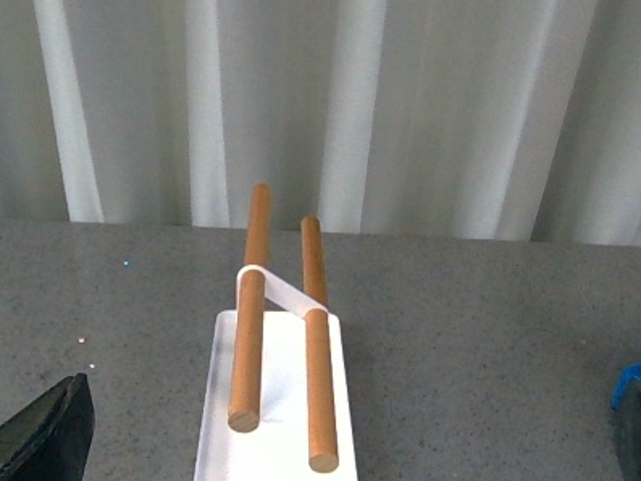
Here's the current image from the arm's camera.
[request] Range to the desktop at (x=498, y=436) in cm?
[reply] 47.8 cm
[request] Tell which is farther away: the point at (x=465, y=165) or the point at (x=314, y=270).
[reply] the point at (x=465, y=165)
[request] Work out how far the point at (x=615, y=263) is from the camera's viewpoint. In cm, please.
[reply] 72.3 cm
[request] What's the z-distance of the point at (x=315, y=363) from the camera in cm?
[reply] 35.3 cm
